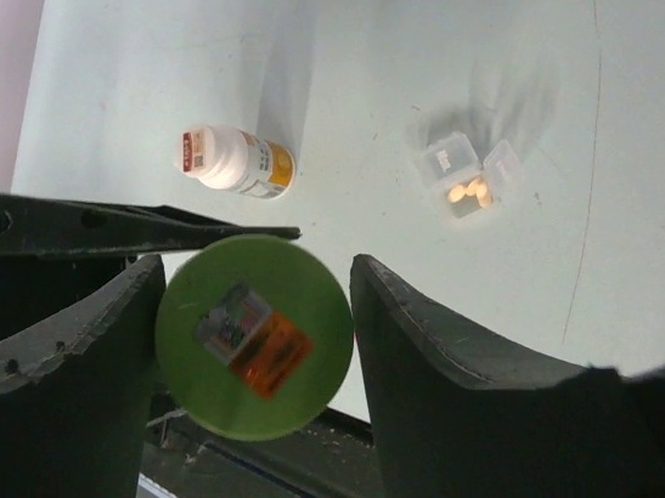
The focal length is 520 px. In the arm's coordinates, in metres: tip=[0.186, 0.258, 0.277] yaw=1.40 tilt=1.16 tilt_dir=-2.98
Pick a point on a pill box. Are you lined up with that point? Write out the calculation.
Pill box: at (469, 185)
Going straight down, the gripper lands at: (491, 284)
Gap right in the picture: about -0.009 m
Gap up in the picture: about 0.069 m
Picture right, in the arm's axes = (cos(yaw), sin(yaw)) = (cos(1.40), sin(1.40)) = (0.170, 0.985)
Picture up, in the arm's axes = (-sin(yaw), cos(yaw)) = (-0.985, 0.170)
Move = gap right * picture right + gap up * picture up = -0.009 * (0.170, 0.985) + 0.069 * (-0.985, 0.170) = (-0.069, 0.003) m
Goal = tip + move = (0.186, 0.258) + (-0.069, 0.003) = (0.117, 0.261) m
Distance to move = sqrt((-0.069)^2 + 0.003^2) = 0.069 m
Lined up (within 0.02 m)? 0.069 >= 0.02, so no
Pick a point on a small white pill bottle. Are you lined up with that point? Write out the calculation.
Small white pill bottle: at (243, 164)
Going straight down, the gripper lands at: (491, 284)
Gap right in the picture: about -0.150 m
Gap up in the picture: about 0.090 m
Picture right, in the arm's axes = (cos(yaw), sin(yaw)) = (cos(1.40), sin(1.40)) = (0.170, 0.985)
Picture up, in the arm's axes = (-sin(yaw), cos(yaw)) = (-0.985, 0.170)
Move = gap right * picture right + gap up * picture up = -0.150 * (0.170, 0.985) + 0.090 * (-0.985, 0.170) = (-0.114, -0.132) m
Goal = tip + move = (0.186, 0.258) + (-0.114, -0.132) = (0.072, 0.126) m
Distance to move = sqrt((-0.114)^2 + (-0.132)^2) = 0.174 m
Lined up (within 0.02 m)? 0.174 >= 0.02, so no
